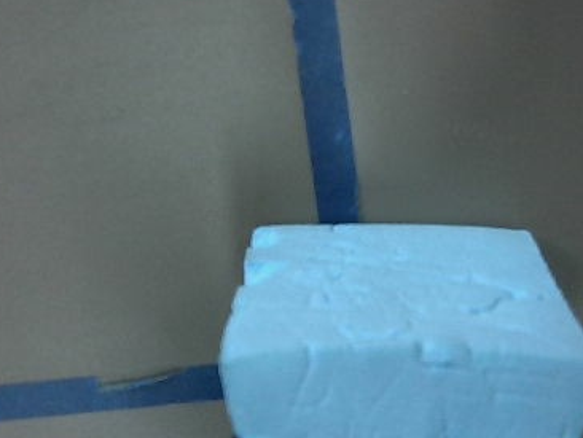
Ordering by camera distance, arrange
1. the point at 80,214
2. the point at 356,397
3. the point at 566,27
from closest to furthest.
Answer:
the point at 356,397, the point at 566,27, the point at 80,214

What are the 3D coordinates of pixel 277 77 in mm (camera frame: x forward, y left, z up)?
(161, 3, 31)

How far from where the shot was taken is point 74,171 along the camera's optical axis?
17.2cm

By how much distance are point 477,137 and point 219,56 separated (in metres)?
0.06

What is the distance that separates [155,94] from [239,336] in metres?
0.07

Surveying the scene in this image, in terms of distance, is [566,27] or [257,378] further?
[566,27]

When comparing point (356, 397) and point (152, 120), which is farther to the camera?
point (152, 120)

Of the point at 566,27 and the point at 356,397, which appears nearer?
the point at 356,397

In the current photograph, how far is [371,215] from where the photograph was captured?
0.17 meters

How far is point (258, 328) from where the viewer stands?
0.12 m

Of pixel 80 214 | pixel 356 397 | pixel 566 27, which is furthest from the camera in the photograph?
pixel 80 214

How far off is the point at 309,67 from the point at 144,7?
38 millimetres

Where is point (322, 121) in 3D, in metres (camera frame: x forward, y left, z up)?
(0.163, -0.007, 0.022)

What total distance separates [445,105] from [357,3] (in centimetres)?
2.9

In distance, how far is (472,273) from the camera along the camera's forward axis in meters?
0.14

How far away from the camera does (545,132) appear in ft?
0.52

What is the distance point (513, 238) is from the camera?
152mm

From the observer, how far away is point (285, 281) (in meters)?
0.14

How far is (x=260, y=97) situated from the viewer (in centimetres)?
16.3

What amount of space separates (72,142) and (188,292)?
0.144ft

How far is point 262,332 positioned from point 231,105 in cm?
6.1

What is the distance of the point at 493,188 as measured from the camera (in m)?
0.17

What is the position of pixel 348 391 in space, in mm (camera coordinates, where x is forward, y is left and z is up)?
(120, -9, -27)
